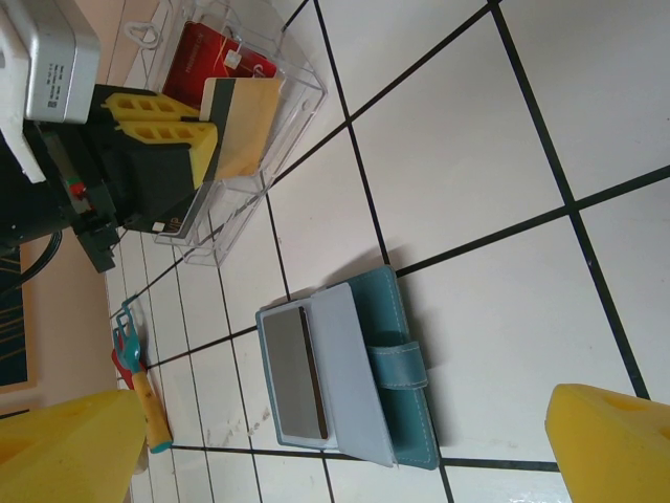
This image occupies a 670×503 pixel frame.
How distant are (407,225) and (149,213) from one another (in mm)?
155

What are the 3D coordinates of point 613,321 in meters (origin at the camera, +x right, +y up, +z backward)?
(0.105, -0.025, -0.154)

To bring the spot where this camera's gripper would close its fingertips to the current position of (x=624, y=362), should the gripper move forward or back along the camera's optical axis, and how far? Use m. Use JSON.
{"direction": "forward", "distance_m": 0.059}

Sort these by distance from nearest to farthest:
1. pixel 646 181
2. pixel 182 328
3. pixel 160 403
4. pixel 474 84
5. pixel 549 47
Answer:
pixel 646 181
pixel 549 47
pixel 474 84
pixel 182 328
pixel 160 403

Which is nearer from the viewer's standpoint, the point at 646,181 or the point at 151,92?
the point at 646,181

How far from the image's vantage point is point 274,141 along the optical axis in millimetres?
313

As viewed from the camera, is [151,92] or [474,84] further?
[151,92]

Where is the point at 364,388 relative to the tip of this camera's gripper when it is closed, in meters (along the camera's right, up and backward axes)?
(0.014, -0.036, -0.126)

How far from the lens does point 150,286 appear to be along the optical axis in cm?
53.3

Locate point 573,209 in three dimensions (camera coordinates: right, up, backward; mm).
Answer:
(95, 19, -163)

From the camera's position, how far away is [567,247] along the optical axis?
0.165 metres

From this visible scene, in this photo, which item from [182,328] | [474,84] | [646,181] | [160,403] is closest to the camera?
[646,181]

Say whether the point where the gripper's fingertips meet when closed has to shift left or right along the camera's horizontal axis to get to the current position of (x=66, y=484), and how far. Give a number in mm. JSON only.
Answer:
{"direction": "left", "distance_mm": 47}

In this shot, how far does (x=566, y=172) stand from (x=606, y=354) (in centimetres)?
7.2

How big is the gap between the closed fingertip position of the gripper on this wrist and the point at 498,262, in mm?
123

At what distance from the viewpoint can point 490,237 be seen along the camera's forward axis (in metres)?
0.189

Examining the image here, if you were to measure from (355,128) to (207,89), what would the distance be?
9.3 centimetres

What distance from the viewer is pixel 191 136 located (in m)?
0.244

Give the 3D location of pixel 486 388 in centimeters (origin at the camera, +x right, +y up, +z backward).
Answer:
(7.1, -6.2, -19.3)

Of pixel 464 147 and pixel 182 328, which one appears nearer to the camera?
pixel 464 147

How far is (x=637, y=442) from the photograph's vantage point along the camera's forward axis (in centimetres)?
6.5

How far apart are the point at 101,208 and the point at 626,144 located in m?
0.229

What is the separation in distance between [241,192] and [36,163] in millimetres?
168

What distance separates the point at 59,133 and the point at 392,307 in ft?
0.596

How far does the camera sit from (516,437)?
183 millimetres

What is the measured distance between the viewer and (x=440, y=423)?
0.213m

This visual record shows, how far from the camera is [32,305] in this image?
67.7 cm
